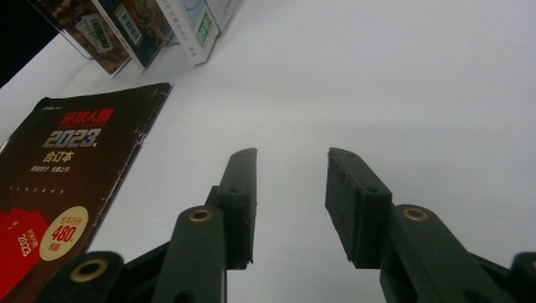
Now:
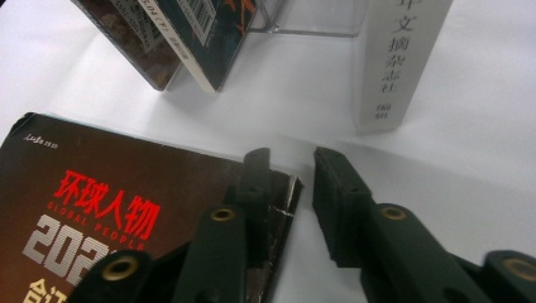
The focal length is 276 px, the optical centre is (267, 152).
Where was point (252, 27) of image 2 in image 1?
[162, 45]
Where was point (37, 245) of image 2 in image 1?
[49, 142]
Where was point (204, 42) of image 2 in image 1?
[135, 44]
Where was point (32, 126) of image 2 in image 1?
[47, 104]
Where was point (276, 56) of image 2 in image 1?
[171, 54]
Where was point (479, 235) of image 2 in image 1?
[226, 84]
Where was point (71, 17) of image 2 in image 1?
[72, 60]
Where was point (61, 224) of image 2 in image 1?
[63, 131]
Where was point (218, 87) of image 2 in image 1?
[145, 66]
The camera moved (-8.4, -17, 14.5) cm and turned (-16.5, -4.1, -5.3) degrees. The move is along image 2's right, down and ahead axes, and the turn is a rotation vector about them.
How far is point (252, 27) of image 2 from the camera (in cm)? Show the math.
In image 1: (162, 45)
Lens distortion: small
With the camera's turn undone = (162, 45) rotated by (16.5, 4.1, 5.3) degrees = (183, -67)
Disparity in y = -67 - 27 = -94 px
Pixels from centre = -67 - 152 = -219 px
Depth = (focal length * move down - pixels from centre * move ahead) / disparity = (276 * (-17) - (-219) * 14.5) / (-94) = (-4692 - (-3175.5)) / (-94) = -1516.5 / (-94) = 16.1 cm
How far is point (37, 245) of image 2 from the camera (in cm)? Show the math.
In image 1: (49, 142)
Lens distortion: small
With the camera's turn undone = (49, 142) rotated by (16.5, 4.1, 5.3) degrees = (73, 42)
Disparity in y = 42 - 245 = -203 px
Pixels from centre = 42 - 152 = -110 px
Depth = (focal length * move down - pixels from centre * move ahead) / disparity = (276 * (-17) - (-110) * 14.5) / (-203) = (-4692 - (-1595)) / (-203) = -3097 / (-203) = 15.3 cm
